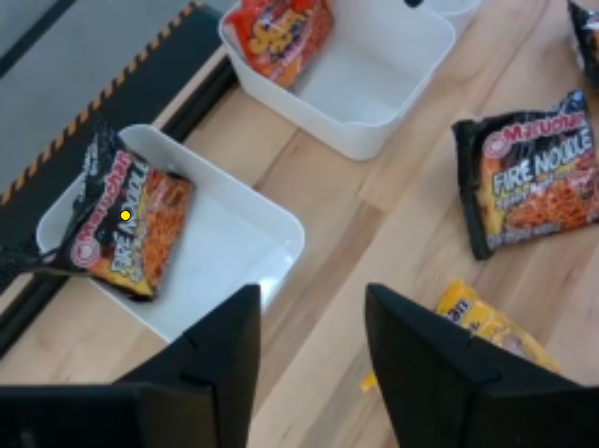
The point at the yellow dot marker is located 10.8 inches from the end effector's fingertips.
